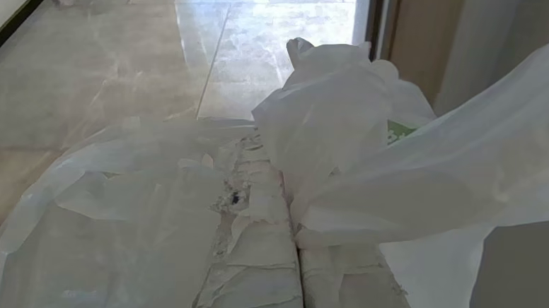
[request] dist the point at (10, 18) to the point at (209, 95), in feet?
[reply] 2.9 feet
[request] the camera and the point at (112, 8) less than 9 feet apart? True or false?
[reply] true
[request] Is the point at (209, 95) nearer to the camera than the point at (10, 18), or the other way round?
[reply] the point at (209, 95)
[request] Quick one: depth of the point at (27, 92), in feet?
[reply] 4.3 feet
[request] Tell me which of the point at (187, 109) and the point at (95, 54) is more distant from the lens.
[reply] the point at (95, 54)
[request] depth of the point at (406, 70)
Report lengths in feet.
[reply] 2.0 feet
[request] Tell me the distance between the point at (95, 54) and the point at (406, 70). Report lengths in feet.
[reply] 3.8 feet
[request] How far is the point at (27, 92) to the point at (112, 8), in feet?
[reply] 1.8 feet
